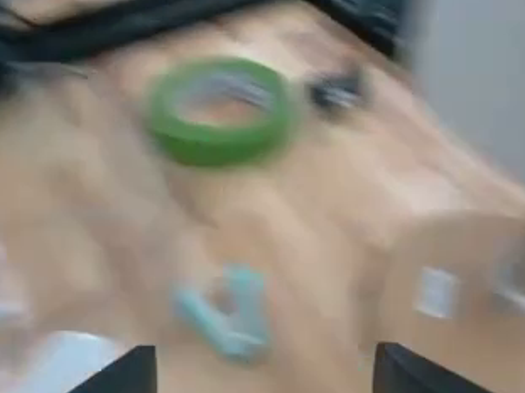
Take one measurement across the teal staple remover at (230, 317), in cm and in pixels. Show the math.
Physical span ≈ 4.6 cm
Endpoints: (200, 333), (264, 300)
Span in the image = √((264 − 200)² + (333 − 300)²) = 72 px
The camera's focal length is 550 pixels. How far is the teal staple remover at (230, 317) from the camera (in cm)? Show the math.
Distance from the camera = focal length × physical span / span in the image = 550 × 4.6 / 72 = 35.1 cm
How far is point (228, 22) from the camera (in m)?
0.56
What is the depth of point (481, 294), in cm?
29.1
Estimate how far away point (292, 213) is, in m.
0.39
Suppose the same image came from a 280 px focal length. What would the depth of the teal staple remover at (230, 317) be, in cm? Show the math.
Distance from the camera = focal length × physical span / span in the image = 280 × 4.6 / 72 = 17.9 cm
